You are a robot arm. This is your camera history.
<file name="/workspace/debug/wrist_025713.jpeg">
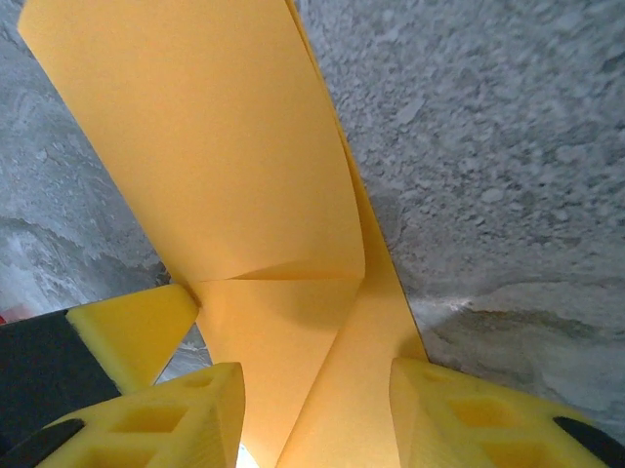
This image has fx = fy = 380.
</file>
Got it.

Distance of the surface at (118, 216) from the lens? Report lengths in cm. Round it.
16
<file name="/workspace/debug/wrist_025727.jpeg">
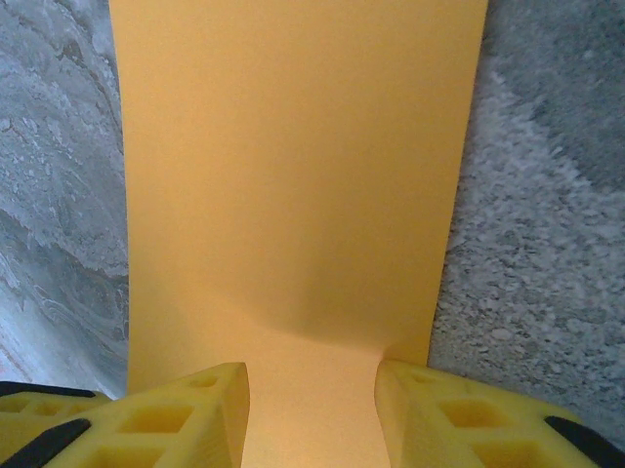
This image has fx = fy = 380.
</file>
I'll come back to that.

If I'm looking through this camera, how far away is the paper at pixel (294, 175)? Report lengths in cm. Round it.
9
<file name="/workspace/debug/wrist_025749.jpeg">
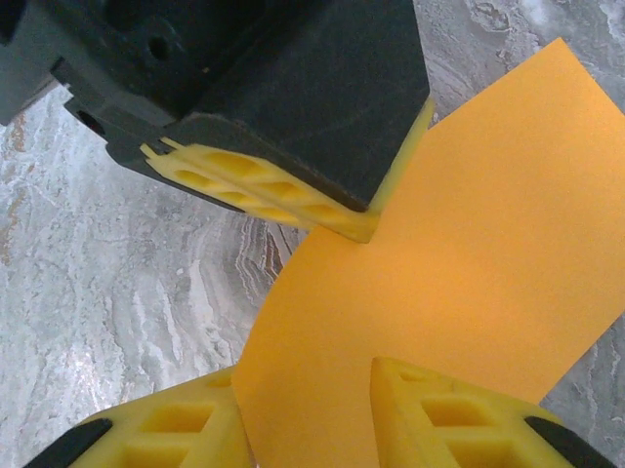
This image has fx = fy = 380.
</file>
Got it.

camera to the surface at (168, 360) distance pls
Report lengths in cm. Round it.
14
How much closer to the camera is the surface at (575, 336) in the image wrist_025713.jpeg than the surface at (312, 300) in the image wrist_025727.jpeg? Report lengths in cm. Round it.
3
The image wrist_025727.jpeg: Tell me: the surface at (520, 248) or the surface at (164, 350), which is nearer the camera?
surface at (520, 248)
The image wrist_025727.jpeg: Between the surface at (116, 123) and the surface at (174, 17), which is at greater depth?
surface at (116, 123)
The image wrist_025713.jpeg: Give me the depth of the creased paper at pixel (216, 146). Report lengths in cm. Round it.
10
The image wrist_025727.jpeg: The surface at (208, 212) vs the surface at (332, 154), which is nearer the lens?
surface at (332, 154)
